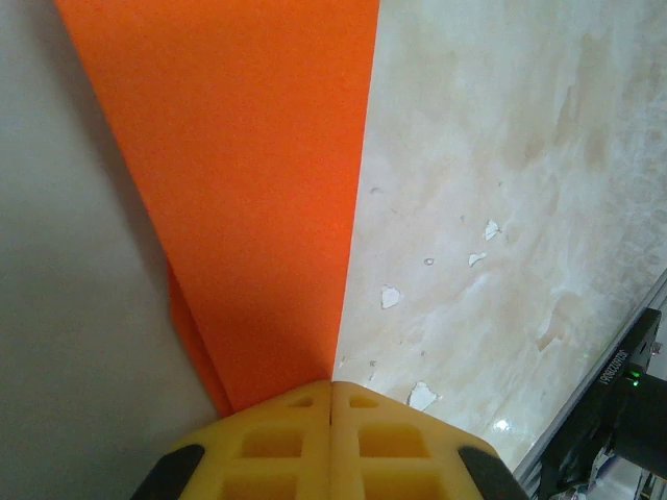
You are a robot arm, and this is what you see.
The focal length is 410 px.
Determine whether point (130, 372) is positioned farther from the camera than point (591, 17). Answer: no
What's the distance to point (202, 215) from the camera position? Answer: Point (202, 215) sits about 6.1 cm away.
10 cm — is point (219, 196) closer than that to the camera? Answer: yes
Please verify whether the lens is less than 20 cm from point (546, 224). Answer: yes
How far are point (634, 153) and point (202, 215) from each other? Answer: It's about 23.5 cm.
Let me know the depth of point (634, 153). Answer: Looks like 20.9 cm.
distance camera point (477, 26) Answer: 9.8 cm, roughly.
